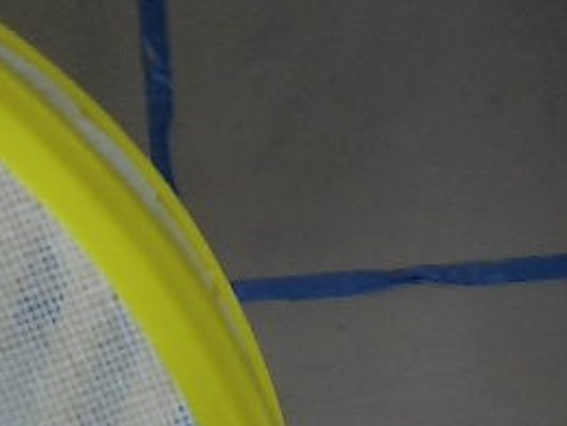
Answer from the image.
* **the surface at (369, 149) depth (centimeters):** 38.0
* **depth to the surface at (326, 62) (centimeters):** 37.4
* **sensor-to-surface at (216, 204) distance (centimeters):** 37.8
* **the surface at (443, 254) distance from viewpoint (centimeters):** 38.8
